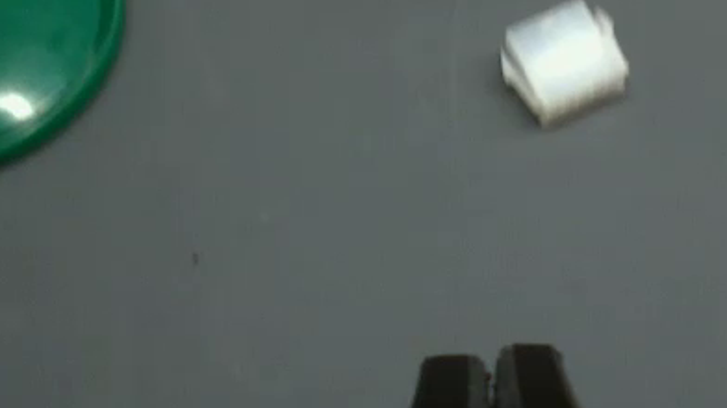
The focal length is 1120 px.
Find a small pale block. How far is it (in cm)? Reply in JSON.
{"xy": [566, 65], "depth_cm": 29.0}
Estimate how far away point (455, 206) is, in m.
0.287
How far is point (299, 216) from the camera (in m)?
0.287
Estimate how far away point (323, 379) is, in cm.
27.0
